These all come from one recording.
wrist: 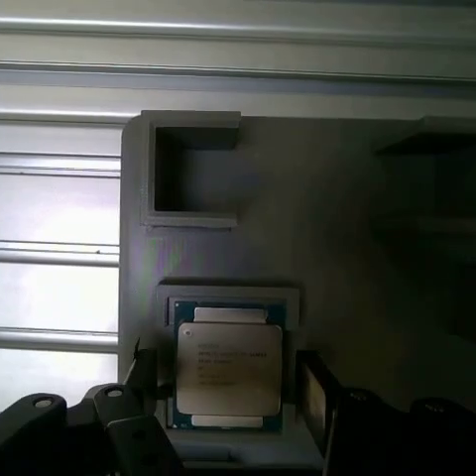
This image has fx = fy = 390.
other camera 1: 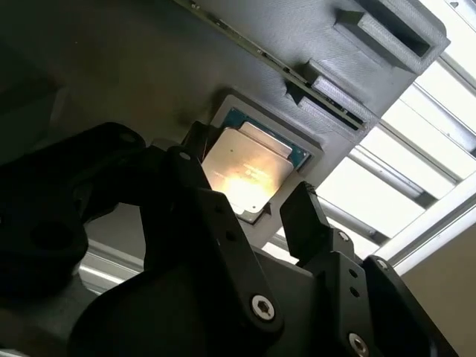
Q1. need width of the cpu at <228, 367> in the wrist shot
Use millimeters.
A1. About 43 millimetres.

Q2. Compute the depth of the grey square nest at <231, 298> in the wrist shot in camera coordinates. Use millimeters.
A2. About 157 millimetres.

